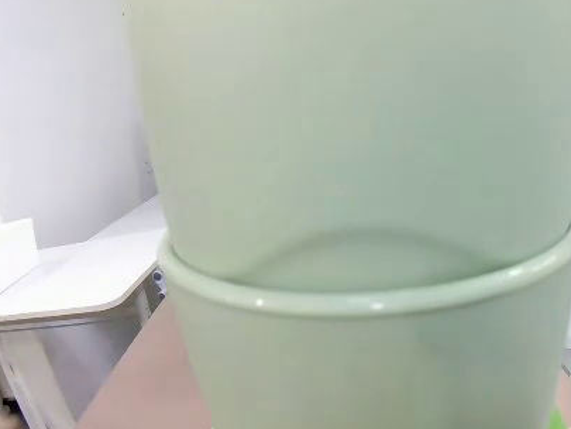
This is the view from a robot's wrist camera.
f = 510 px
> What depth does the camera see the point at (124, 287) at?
The point at (124, 287) is at a depth of 111.9 cm.
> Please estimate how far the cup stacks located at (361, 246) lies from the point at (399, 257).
The estimated distance from the point at (399, 257) to the cup stacks located at (361, 246) is 0.5 cm.
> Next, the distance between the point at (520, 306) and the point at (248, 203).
The segment joining the point at (520, 306) and the point at (248, 203) has a length of 4.2 cm.
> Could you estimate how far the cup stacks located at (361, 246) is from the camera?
The distance from the camera to the cup stacks located at (361, 246) is 6.5 cm.
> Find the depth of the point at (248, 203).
Seen from the camera, the point at (248, 203) lies at a depth of 6.8 cm.
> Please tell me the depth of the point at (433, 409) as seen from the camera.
In camera coordinates, the point at (433, 409) has a depth of 7.0 cm.
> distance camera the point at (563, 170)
The camera sees the point at (563, 170) at a depth of 7.1 cm.
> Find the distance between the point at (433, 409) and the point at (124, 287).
The straight-line distance between the point at (433, 409) and the point at (124, 287) is 112.7 cm.
